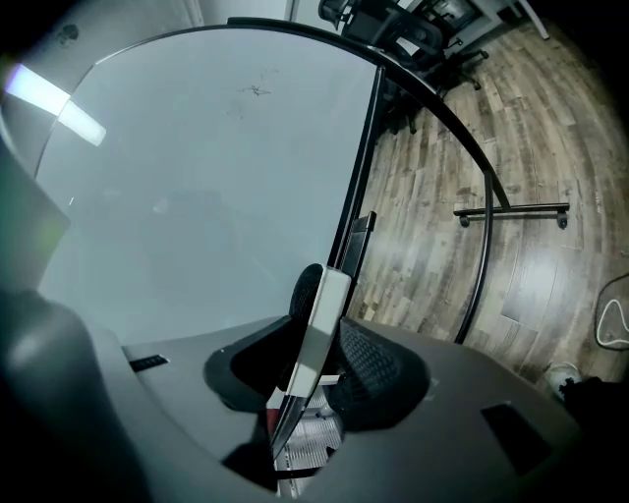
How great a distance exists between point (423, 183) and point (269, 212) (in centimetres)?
120.3

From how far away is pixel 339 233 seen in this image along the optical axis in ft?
0.490

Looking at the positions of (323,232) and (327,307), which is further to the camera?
(323,232)

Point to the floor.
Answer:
(462,146)

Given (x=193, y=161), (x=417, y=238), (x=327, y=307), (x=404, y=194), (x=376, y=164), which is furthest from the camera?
(x=376, y=164)

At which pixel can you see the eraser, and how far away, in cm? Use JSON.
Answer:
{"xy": [317, 333], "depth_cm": 8.8}

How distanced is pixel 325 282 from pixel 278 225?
0.074 m

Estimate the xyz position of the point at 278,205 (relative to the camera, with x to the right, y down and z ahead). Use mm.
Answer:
(-34, -40, 134)

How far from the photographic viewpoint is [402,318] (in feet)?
2.627

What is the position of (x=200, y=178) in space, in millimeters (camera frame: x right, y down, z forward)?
(-107, -67, 112)

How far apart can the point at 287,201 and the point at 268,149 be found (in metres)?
0.057

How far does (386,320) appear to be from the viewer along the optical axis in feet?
2.993

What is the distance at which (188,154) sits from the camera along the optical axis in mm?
106

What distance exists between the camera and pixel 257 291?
135mm

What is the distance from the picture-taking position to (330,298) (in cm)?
8.8

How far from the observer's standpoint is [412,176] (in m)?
0.997

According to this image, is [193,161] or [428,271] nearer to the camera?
[193,161]

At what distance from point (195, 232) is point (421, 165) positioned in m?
1.387

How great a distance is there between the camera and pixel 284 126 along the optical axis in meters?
0.127
